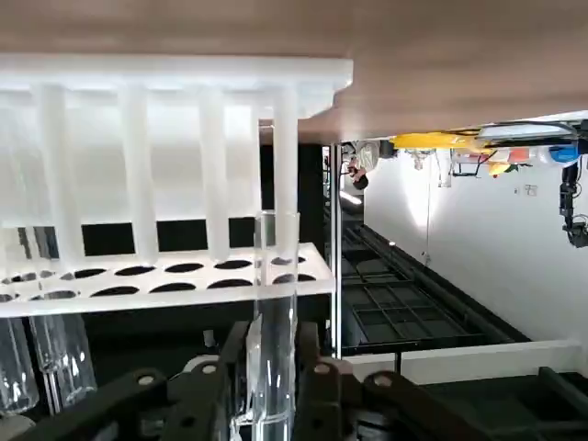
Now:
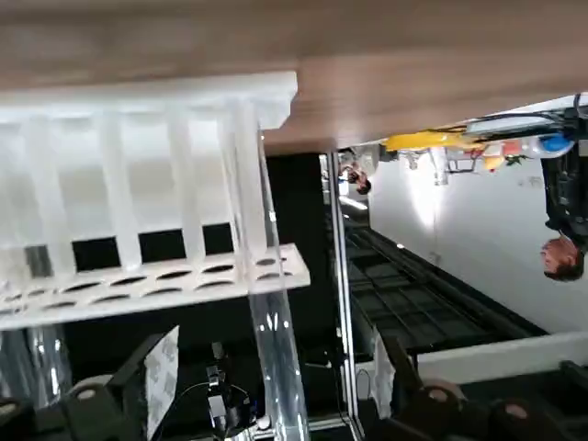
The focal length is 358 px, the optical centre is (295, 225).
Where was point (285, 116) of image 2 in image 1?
[324, 106]
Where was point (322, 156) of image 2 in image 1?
[325, 148]
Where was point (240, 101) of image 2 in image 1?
[285, 87]
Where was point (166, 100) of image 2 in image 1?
[203, 79]
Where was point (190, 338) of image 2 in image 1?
[179, 321]
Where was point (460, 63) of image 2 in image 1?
[522, 65]
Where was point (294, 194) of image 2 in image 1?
hidden
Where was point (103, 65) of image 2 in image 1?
[141, 32]
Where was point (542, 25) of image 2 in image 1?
out of view
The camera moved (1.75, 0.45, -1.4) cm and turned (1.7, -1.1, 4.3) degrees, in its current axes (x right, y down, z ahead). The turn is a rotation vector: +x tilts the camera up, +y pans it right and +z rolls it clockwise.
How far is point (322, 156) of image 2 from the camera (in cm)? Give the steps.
Match in image 1: (325, 148)
Lens distortion: small
Corrected for the turn = (325, 148) rotated by (-1.7, 1.1, -4.3) degrees = (326, 157)
Parallax in x = 326 - 322 = 4 px, too small to triangulate
Estimated depth: about 138.7 cm
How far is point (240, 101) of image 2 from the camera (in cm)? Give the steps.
Match in image 1: (285, 87)
Lens distortion: small
Corrected for the turn = (285, 87) rotated by (-1.7, 1.1, -4.3) degrees = (282, 100)
Parallax in x = 282 - 240 = 42 px
Pixels from centre = 282 - 295 = -13 px
Depth = (focal length * move right - pixels from centre * move ahead) / parallax = (358 * 1.75 - (-13) * (-1.4)) / 42 = (626.5 - 18.2) / 42 = 608.3 / 42 = 14.5 cm
